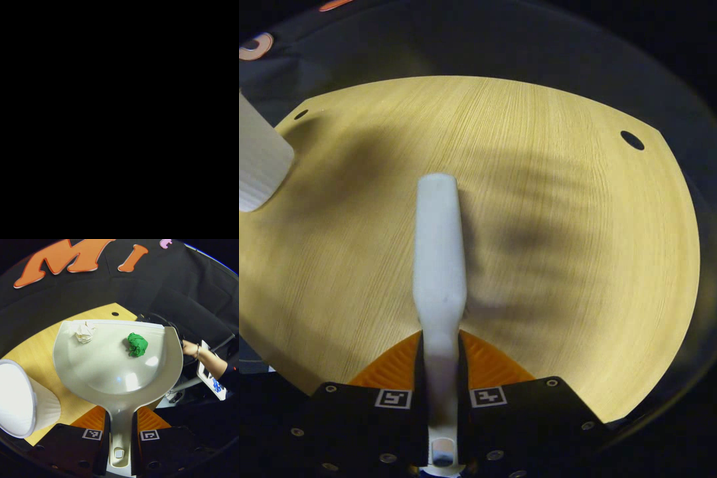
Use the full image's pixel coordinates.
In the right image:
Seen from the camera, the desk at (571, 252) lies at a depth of 18.3 cm.
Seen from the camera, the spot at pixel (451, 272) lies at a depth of 13.3 cm.
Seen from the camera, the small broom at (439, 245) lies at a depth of 14.0 cm.
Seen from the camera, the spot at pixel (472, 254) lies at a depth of 18.1 cm.
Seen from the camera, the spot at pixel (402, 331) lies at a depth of 15.6 cm.
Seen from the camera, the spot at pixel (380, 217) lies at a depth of 19.0 cm.
